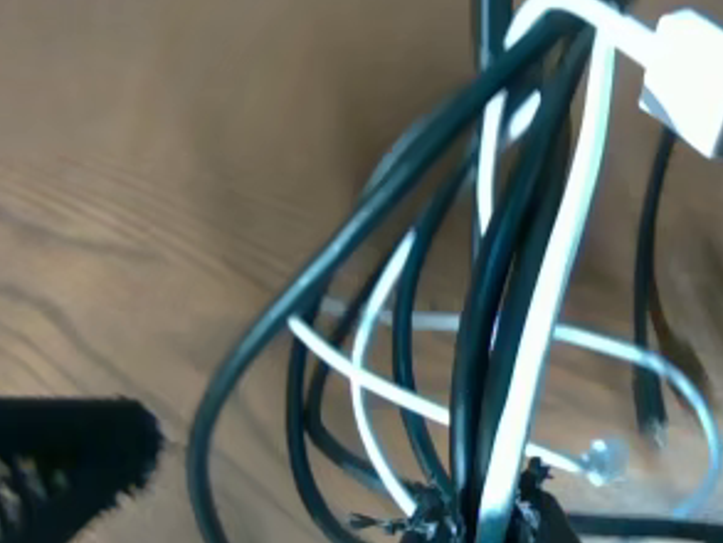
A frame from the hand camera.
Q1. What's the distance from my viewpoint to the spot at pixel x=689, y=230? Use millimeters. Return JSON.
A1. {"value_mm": 271}

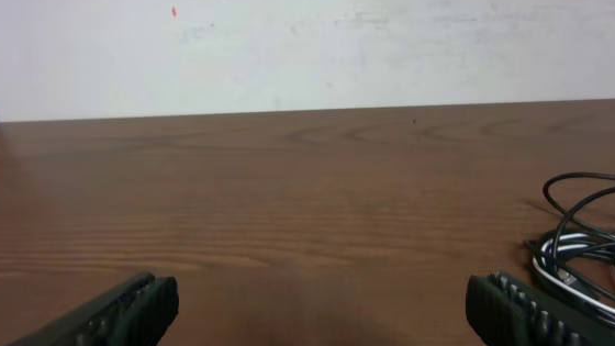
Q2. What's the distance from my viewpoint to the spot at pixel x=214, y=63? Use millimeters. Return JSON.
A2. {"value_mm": 570}

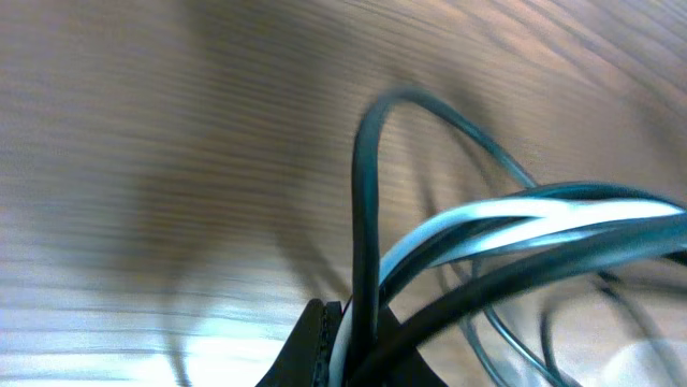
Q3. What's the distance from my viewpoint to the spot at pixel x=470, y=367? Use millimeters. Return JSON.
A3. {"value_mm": 185}

